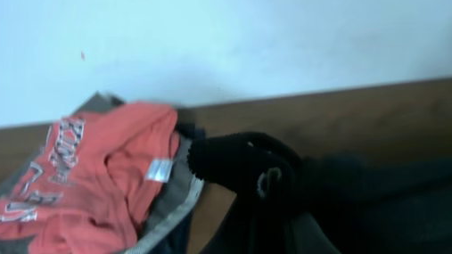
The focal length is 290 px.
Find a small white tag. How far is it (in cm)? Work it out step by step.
Location: (160, 166)
Opposite edges: (156, 180), (162, 159)
Size in pixels = √((162 − 156)² + (180 − 159)²) = 22 px
Real size ≈ 3.2 cm
Distance from the camera = focal length × real size / size in pixels = 290 × 3.2 / 22 = 42.2 cm
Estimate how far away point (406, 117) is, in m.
0.63
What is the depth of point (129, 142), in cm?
44.3
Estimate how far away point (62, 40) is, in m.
0.49
